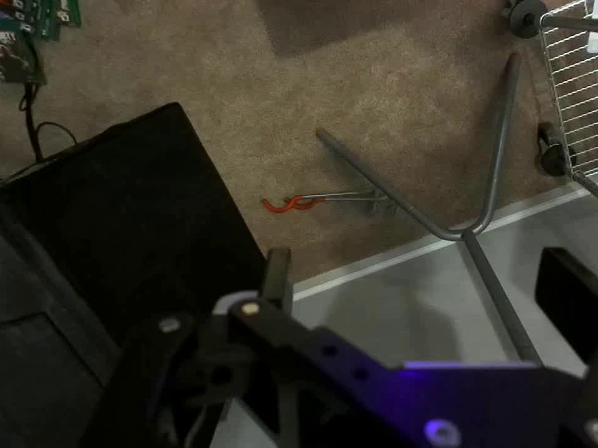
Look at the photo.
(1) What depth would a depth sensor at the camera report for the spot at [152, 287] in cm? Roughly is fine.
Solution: approximately 96 cm
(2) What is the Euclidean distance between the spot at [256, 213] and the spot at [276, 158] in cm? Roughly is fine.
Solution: approximately 20 cm
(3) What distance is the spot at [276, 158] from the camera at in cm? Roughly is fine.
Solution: approximately 139 cm
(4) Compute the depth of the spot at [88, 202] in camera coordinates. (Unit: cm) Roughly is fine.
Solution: approximately 88 cm
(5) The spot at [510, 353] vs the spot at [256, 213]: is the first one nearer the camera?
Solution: yep
